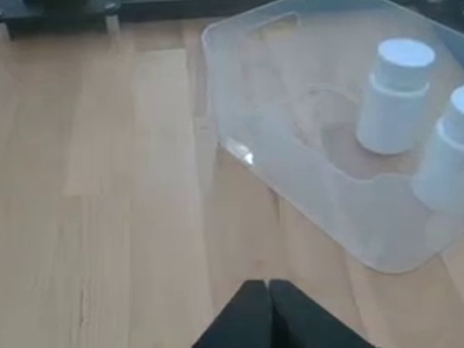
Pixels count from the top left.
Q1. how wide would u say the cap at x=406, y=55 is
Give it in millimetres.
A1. About 33 millimetres across.

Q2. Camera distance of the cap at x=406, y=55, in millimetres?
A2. Somewhere near 344 millimetres.

